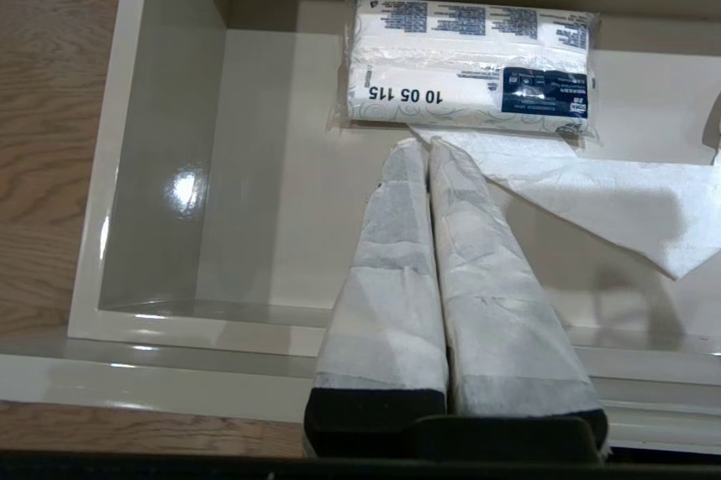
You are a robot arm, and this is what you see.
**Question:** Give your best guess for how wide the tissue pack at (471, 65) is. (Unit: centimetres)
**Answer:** 10.3 centimeters

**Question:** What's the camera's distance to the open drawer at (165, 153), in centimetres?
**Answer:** 37.3 centimeters

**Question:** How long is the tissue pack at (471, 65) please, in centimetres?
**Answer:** 19.8 centimeters

